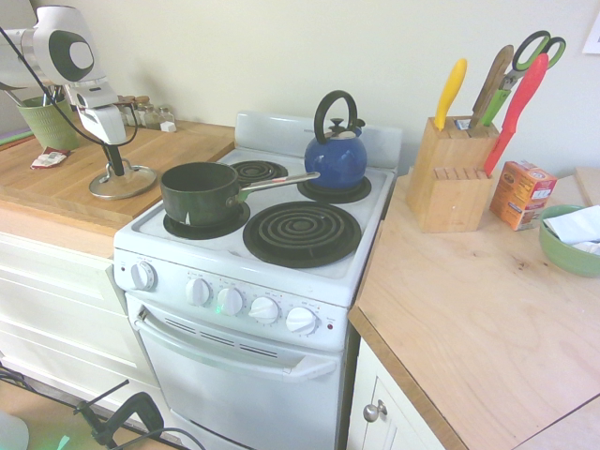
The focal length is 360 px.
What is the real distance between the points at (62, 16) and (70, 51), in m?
0.085
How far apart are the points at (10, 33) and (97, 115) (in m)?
0.176
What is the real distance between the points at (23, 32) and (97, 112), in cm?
16.4
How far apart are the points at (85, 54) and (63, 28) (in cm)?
5.0
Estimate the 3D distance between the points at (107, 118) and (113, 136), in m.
0.036
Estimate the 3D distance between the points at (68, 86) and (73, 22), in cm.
12.1
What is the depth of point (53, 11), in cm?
66.3
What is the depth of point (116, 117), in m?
0.746
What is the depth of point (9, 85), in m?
0.661
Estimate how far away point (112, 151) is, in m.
0.828
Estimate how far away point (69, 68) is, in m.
0.648
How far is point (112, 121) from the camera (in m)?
0.743
